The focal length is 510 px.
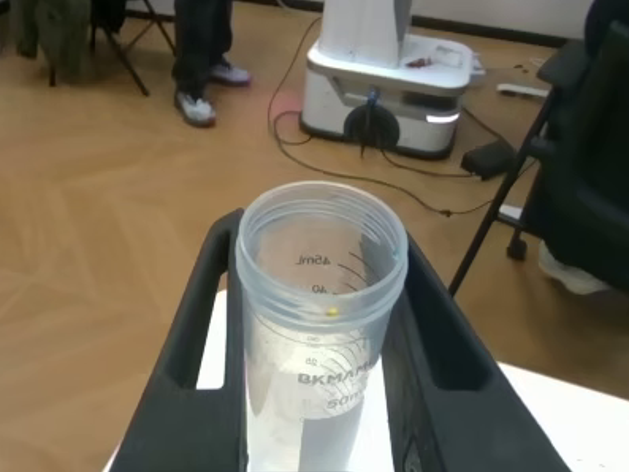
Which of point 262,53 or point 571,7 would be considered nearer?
point 262,53

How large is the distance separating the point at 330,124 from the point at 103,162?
0.840 m

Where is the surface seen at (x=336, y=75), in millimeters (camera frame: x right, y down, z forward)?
(73, -561, 1820)

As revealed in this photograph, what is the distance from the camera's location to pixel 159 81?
2242 millimetres

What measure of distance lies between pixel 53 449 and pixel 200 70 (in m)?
1.416

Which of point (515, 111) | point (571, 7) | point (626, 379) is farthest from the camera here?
point (571, 7)

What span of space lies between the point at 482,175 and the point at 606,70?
1.145 metres

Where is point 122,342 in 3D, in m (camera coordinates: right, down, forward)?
(-0.467, 0.261, 1.198)

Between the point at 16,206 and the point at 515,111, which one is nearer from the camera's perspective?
the point at 16,206

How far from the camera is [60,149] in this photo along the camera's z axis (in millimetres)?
1788

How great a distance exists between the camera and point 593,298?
1495 millimetres

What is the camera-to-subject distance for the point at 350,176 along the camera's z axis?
5.984 ft

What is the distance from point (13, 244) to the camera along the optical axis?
55.58 inches

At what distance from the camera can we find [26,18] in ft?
6.395

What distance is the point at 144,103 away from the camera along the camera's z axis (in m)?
2.086

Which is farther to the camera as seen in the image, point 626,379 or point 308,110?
point 308,110

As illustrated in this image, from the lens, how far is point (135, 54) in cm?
243.5

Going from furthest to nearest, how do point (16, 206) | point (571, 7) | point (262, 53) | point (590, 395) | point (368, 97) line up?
point (571, 7)
point (262, 53)
point (368, 97)
point (16, 206)
point (590, 395)

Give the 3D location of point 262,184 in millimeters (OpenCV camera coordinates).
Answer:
(-180, -174, 1735)

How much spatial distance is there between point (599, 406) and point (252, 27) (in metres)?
2.772

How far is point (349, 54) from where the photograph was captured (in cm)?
182.8

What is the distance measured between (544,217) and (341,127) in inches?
41.90

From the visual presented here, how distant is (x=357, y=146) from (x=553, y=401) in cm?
166.5
